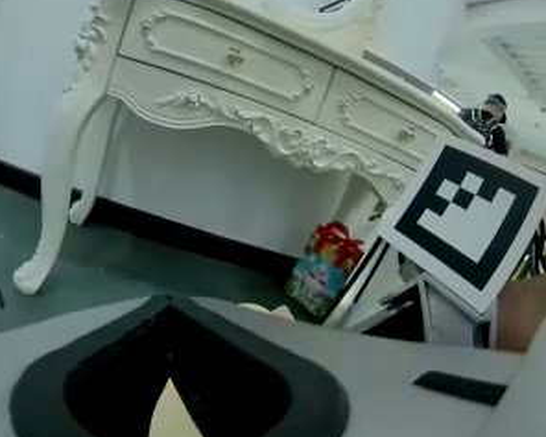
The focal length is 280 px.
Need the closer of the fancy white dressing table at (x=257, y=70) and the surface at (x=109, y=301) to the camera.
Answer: the fancy white dressing table at (x=257, y=70)
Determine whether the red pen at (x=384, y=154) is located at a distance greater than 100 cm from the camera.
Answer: I'd need a view that shows the red pen, and this one doesn't.
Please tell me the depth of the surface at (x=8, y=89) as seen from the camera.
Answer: 59.0 cm
